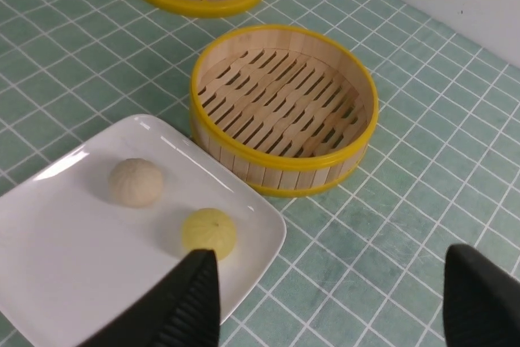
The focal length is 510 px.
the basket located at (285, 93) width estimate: 22.8 centimetres.
